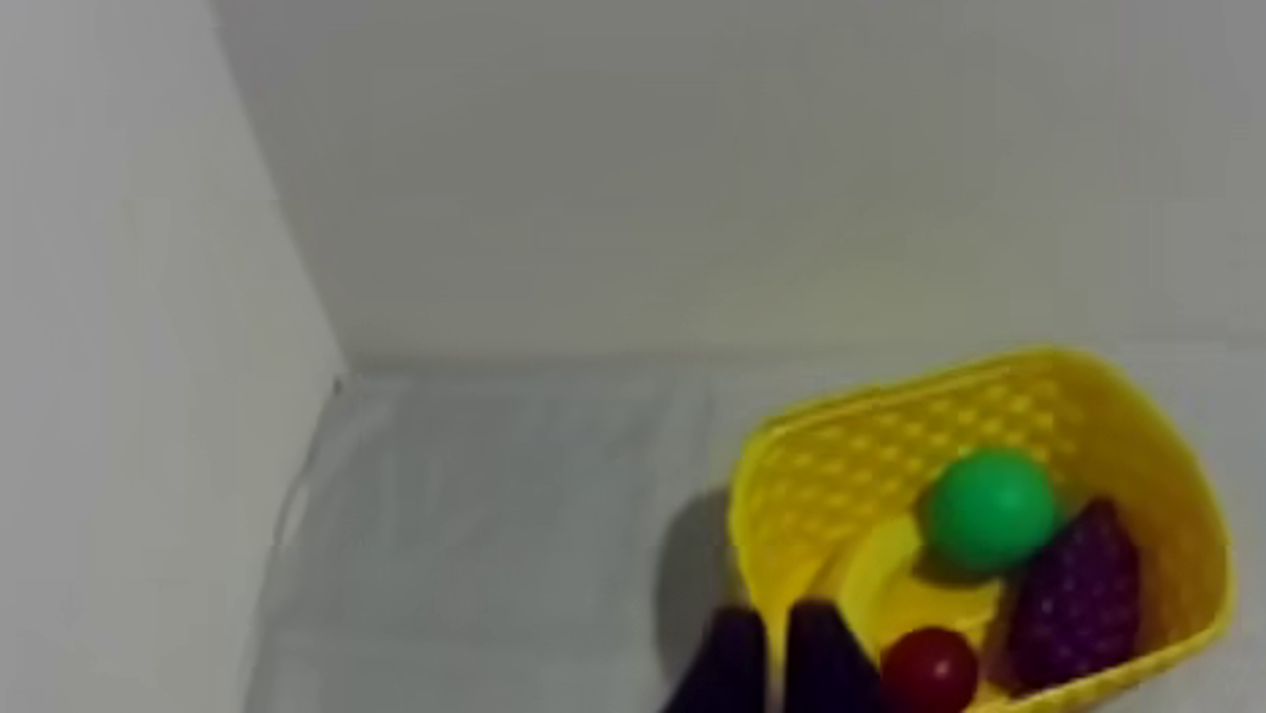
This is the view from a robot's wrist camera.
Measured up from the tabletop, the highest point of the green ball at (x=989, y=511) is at 69 mm.
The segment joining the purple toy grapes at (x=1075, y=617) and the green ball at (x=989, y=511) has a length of 70 mm.
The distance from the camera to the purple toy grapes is 492 mm.
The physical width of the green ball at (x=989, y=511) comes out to 71 mm.
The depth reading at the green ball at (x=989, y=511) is 520 mm.
